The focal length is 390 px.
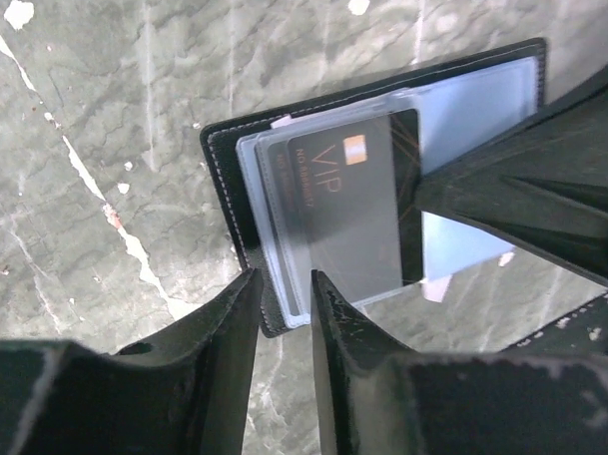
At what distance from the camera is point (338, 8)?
14.5 cm

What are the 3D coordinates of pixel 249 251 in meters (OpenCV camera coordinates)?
(-0.023, 0.010, 0.166)

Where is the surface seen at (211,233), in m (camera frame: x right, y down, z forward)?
(-0.039, 0.003, 0.163)

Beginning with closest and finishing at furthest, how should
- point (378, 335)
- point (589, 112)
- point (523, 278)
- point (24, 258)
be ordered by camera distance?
point (378, 335)
point (589, 112)
point (24, 258)
point (523, 278)

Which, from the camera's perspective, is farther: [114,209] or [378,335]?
[114,209]

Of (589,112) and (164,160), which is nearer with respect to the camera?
(589,112)

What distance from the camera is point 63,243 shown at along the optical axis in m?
0.146

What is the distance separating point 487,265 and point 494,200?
0.086 m

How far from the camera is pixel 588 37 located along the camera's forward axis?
0.184 meters

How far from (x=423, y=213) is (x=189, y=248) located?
10.6cm

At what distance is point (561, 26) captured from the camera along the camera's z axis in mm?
178

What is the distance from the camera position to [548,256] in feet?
0.470

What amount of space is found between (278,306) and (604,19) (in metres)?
0.203

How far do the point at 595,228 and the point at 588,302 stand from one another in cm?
17.0

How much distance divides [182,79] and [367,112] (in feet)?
0.233

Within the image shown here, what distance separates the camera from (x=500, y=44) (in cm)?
17.1

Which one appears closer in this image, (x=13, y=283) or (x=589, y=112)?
(x=589, y=112)

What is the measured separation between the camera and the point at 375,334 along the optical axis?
0.085m

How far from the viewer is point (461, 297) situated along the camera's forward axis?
22.6cm

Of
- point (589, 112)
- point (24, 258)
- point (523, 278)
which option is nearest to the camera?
point (589, 112)

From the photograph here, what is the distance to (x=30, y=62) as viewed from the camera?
0.401 feet

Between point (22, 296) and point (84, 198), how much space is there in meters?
0.048

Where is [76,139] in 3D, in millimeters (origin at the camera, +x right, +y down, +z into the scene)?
(-79, -31, 134)
